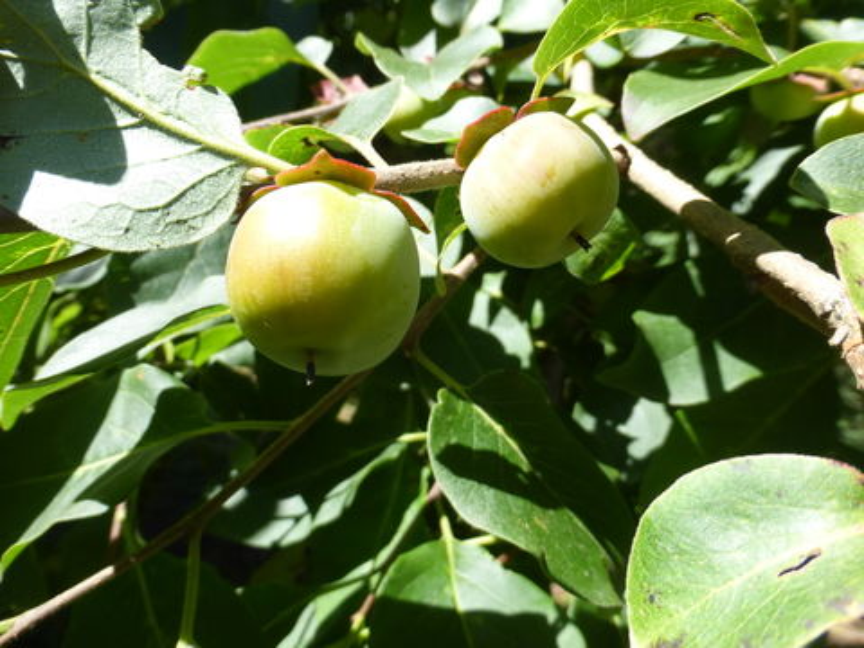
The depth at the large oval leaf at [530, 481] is 35 centimeters.
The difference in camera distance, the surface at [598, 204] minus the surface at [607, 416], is -13 centimeters.
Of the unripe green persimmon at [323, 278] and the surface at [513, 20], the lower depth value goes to the unripe green persimmon at [323, 278].
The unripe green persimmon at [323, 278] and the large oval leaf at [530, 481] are 10 centimeters apart.
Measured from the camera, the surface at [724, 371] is 38 centimeters away.
